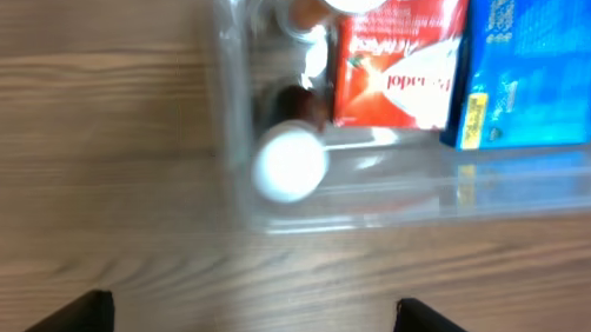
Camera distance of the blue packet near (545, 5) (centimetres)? 21.1
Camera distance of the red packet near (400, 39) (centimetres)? 22.2
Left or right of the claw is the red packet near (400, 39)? right
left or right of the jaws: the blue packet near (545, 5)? right
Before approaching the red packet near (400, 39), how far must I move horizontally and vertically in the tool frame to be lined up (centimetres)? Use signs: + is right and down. 8.7, -4.6
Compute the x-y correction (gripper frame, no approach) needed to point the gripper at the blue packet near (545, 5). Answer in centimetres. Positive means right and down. 16.4, -6.5
